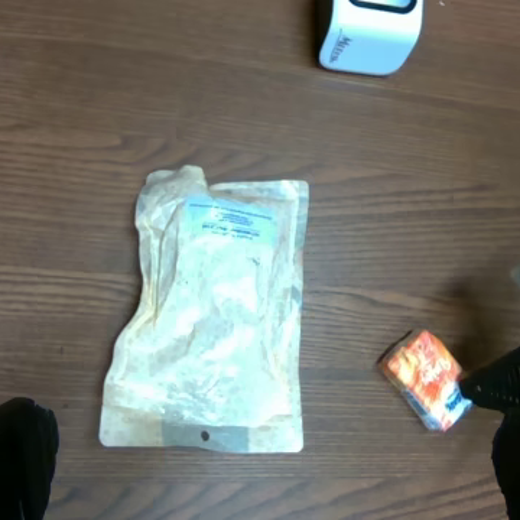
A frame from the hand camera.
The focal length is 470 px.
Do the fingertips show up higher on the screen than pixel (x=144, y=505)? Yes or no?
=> Yes.
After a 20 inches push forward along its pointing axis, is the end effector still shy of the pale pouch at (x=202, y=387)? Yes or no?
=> No.
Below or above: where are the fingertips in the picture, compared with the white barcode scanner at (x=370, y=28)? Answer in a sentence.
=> In the picture, the fingertips are below the white barcode scanner at (x=370, y=28).
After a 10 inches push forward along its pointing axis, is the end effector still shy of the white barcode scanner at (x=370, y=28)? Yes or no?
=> Yes.
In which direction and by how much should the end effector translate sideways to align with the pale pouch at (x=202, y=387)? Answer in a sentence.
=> The lateral offset of the pale pouch at (x=202, y=387) from the gripper fingertips is 5.1 centimeters left.
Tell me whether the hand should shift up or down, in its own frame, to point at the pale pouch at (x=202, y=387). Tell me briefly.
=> It's down in the gripper's frame.
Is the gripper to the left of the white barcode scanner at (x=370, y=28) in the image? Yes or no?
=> Yes.
